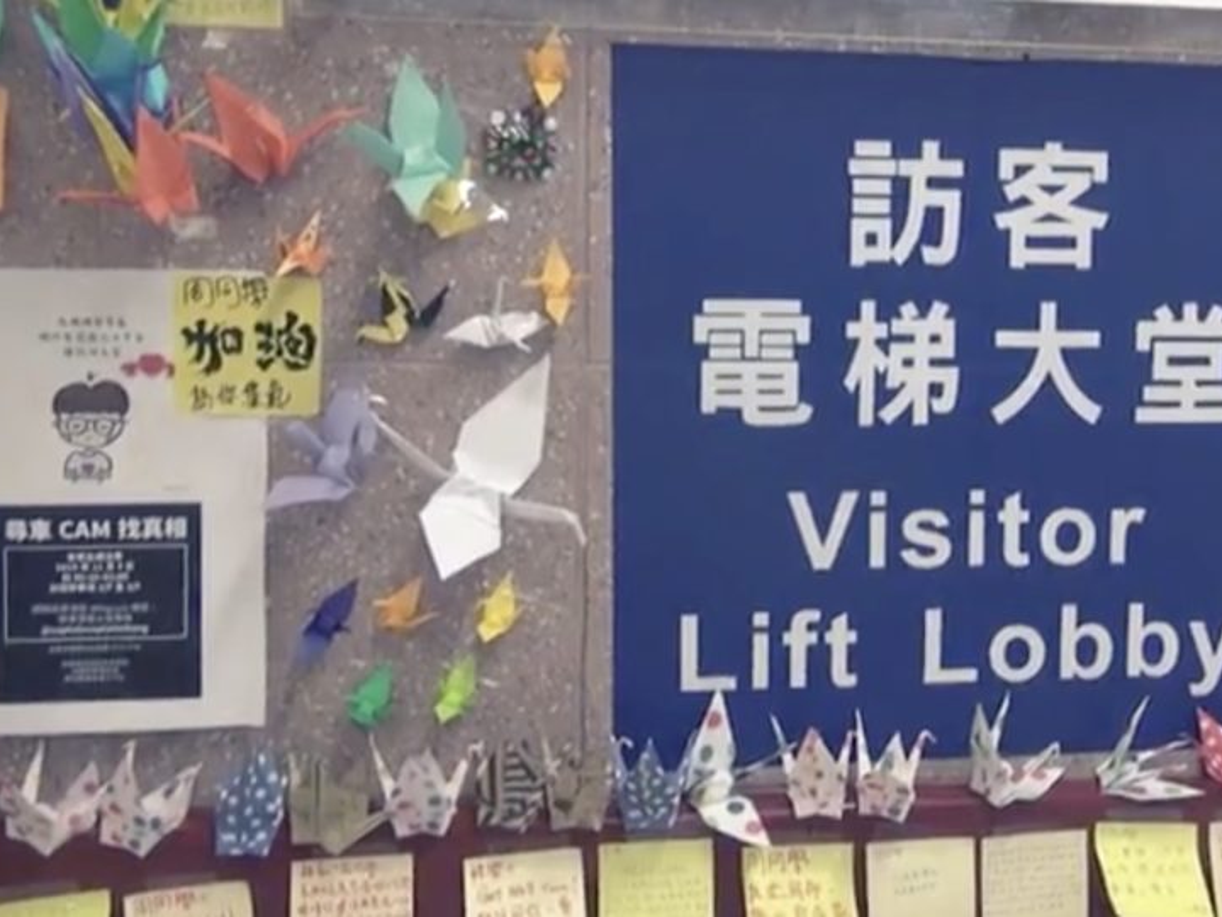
The overall length of the orange paper crane at 258,133 works out to 0.1m.
The camera sees the blue sign at 954,393 at a depth of 1.8m.
